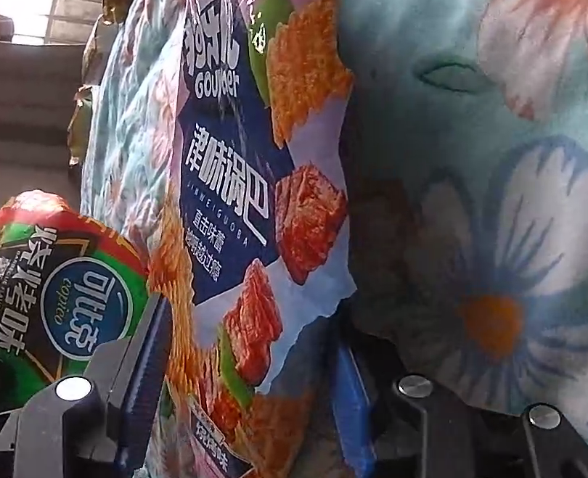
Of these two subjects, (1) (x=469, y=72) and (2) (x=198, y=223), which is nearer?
(1) (x=469, y=72)

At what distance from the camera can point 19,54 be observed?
1127 millimetres

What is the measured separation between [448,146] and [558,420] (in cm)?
6.8

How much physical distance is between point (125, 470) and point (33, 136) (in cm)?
158.5

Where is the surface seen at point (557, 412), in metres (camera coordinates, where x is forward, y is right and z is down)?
(0.075, 0.054, 0.036)

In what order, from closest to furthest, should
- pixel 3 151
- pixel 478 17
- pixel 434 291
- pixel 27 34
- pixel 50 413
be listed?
1. pixel 50 413
2. pixel 478 17
3. pixel 434 291
4. pixel 3 151
5. pixel 27 34

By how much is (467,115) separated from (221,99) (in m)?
0.063

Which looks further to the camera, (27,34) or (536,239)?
(27,34)

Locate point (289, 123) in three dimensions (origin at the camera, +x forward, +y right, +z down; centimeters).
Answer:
(9.6, -0.1, -2.5)

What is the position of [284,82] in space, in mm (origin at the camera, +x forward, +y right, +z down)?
(95, -2, -35)

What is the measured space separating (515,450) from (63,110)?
1.619 m

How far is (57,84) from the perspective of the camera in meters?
1.323

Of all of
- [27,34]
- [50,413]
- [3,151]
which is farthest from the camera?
[27,34]

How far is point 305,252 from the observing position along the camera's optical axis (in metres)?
0.097

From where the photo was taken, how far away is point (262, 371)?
107mm

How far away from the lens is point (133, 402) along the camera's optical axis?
8.3cm

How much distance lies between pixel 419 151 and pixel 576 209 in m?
0.046

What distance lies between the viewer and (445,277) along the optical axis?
107mm

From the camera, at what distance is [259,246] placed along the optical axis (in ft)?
0.349

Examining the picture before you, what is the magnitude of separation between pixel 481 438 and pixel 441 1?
0.334ft

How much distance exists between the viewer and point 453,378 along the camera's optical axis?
0.339 ft

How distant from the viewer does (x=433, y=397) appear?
0.082 m
